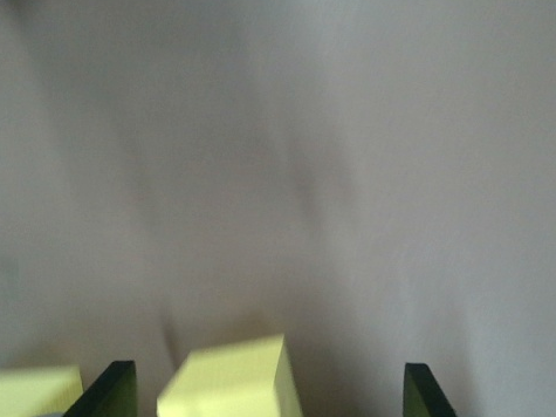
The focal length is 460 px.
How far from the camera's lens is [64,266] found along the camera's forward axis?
286 mm

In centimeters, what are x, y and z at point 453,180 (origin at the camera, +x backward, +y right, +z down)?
(-25.8, 10.1, -1.6)

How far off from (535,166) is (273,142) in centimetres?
15.1

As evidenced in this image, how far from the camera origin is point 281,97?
263mm

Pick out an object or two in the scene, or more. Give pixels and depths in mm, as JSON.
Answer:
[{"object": "yellow block", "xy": [231, 411], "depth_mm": 218}]

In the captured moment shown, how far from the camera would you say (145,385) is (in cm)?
28.8

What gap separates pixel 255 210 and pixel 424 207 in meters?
0.099

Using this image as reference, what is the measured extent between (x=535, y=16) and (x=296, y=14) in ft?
0.435

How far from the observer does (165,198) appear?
275 mm

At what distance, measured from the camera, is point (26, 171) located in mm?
282

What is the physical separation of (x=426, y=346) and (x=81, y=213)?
0.225m

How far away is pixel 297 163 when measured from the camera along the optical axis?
0.265 m

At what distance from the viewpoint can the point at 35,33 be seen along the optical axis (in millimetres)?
273

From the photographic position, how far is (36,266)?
287 mm

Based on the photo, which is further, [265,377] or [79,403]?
[265,377]

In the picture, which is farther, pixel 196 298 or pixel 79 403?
pixel 196 298

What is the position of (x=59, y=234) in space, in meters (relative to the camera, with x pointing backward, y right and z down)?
(-0.284, -0.134, 0.016)

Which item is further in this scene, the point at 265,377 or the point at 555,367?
the point at 555,367
